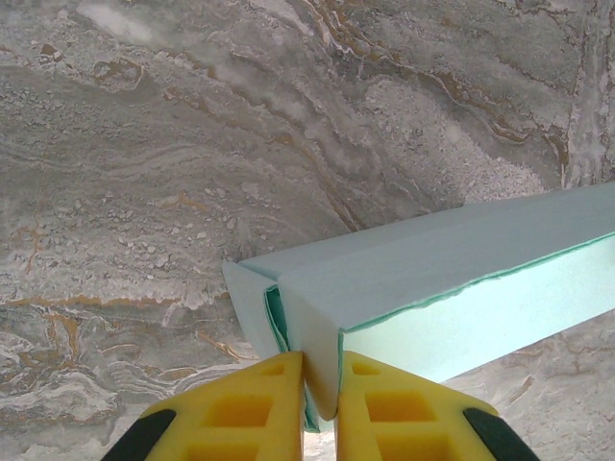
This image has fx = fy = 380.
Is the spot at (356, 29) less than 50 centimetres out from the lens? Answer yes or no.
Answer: Yes.
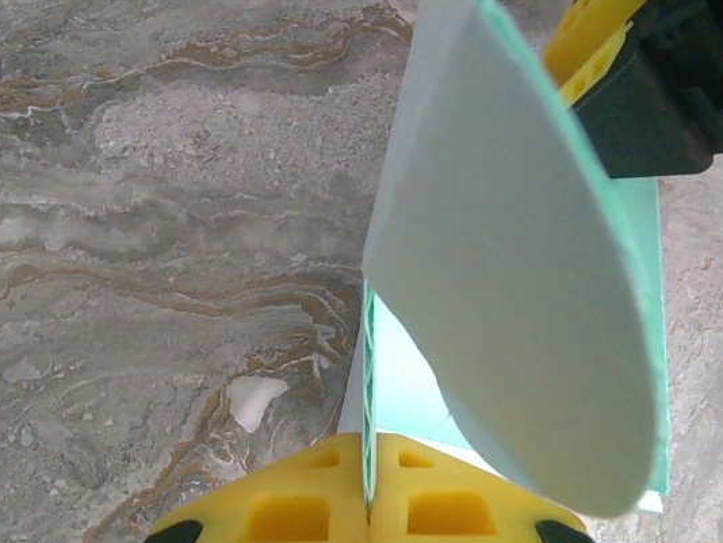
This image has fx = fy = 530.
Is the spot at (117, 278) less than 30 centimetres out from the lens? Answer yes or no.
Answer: Yes.
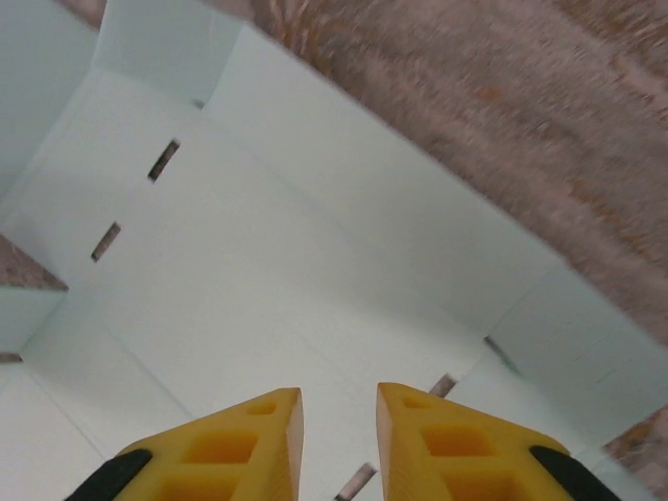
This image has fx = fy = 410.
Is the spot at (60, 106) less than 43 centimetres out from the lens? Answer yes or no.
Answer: Yes.
